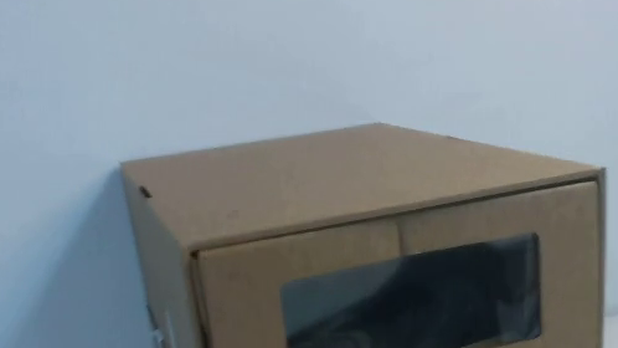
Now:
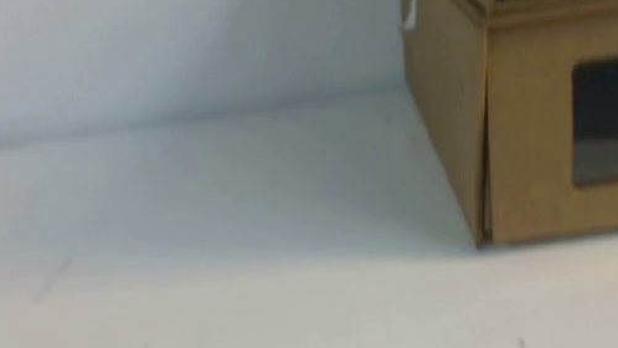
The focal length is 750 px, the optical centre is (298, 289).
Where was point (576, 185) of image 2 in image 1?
out of view
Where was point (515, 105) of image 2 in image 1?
out of view
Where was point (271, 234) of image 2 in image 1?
out of view
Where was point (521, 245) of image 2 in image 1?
out of view
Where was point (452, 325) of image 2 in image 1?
out of view
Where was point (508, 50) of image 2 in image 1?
out of view
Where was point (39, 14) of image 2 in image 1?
out of view
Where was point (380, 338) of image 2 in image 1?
out of view
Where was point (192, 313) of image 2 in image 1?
out of view
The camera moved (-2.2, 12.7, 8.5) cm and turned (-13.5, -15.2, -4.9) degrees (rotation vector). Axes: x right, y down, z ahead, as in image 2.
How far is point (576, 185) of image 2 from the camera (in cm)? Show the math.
Match in image 1: out of view, so can't triangulate
Estimated depth ≈ 41.1 cm
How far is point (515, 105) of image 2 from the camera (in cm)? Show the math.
Match in image 1: out of view, so can't triangulate
Estimated depth ≈ 38.3 cm
